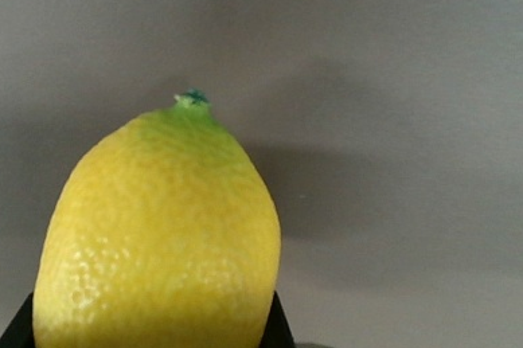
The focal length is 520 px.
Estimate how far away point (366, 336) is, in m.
0.21
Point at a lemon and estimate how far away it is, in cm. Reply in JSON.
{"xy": [162, 254], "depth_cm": 11.1}
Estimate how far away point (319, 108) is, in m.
0.17
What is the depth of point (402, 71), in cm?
15.7
